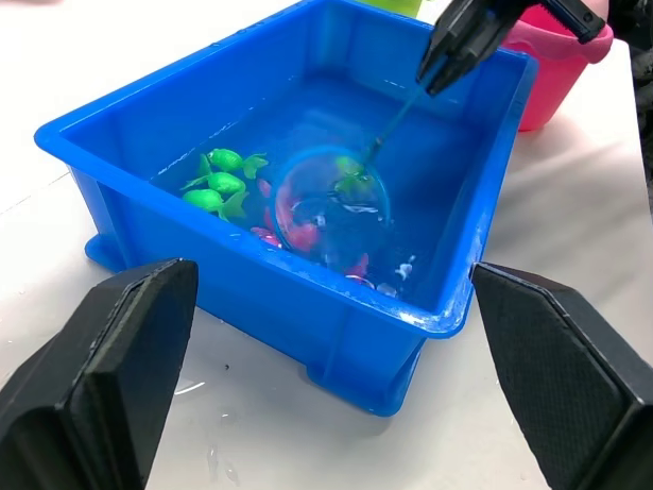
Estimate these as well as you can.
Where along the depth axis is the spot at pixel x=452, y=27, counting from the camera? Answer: 23.0 cm from the camera.
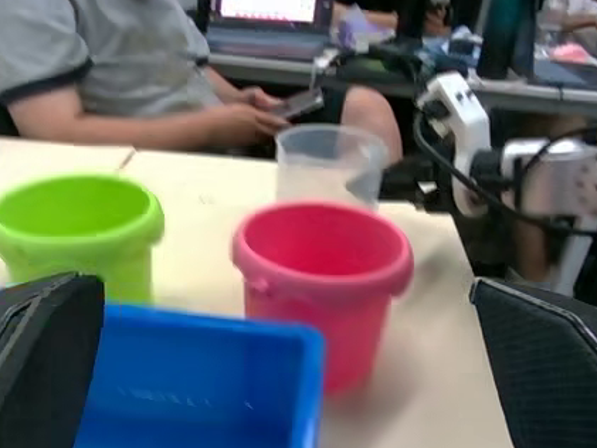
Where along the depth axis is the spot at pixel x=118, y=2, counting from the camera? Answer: 94.9 cm from the camera.
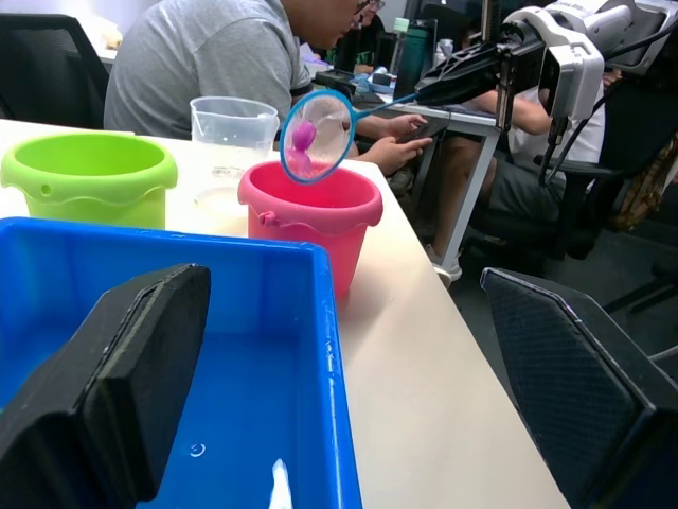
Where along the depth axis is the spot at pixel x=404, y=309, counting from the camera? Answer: 37.9 cm from the camera.
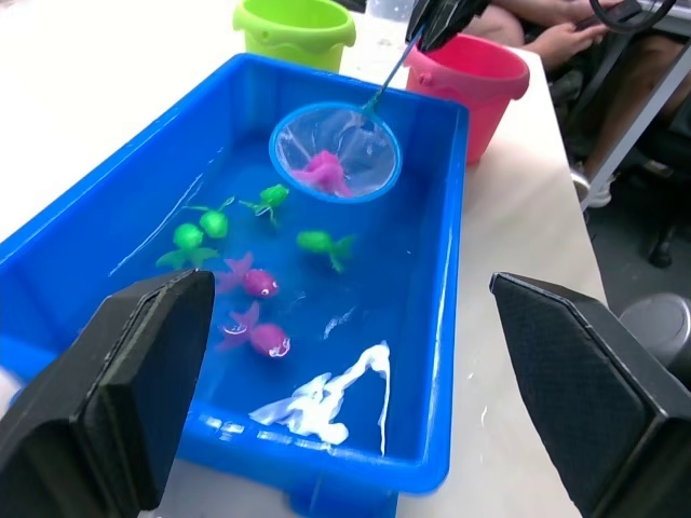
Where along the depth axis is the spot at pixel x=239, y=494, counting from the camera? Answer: 18.4 cm from the camera.
